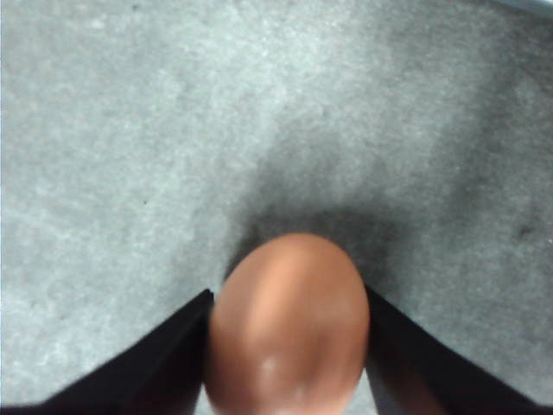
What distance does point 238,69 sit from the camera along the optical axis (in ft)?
0.42

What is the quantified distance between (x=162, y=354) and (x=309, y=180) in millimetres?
67

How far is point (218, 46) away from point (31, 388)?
0.14 meters

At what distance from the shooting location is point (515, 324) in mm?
117

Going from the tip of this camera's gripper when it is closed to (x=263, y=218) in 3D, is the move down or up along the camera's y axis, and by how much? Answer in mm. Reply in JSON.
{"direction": "up", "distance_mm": 26}

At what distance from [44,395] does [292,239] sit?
115 mm

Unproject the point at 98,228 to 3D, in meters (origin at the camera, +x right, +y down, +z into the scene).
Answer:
(-0.064, 0.008, 0.136)

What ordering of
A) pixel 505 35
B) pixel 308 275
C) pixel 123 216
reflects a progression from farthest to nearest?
pixel 123 216, pixel 505 35, pixel 308 275

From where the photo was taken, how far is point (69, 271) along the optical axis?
0.454 ft

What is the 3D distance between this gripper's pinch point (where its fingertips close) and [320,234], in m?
0.02

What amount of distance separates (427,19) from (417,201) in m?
0.06

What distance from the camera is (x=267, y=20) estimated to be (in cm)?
12.5

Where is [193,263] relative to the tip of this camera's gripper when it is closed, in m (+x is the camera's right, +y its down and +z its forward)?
(-0.031, -0.010, 0.008)

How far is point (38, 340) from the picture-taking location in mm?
141

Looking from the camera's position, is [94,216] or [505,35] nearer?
[505,35]

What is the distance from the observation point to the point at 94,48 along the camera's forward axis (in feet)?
0.44

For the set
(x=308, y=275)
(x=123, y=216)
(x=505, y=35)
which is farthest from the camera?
(x=123, y=216)

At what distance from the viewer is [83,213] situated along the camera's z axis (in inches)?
5.39

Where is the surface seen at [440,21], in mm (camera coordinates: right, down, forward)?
(47, -55, 117)

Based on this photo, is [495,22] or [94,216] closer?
[495,22]

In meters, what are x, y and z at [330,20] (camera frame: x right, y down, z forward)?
(0.015, -0.058, 0.122)

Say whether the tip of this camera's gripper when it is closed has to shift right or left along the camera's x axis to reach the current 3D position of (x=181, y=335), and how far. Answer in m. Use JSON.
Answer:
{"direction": "left", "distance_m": 0.025}

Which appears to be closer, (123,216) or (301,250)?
(301,250)

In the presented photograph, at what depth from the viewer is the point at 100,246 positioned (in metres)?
0.14

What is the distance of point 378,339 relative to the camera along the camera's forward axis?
0.10 metres

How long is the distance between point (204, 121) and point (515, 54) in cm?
9.7

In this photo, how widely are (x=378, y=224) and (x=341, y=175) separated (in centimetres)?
1.9
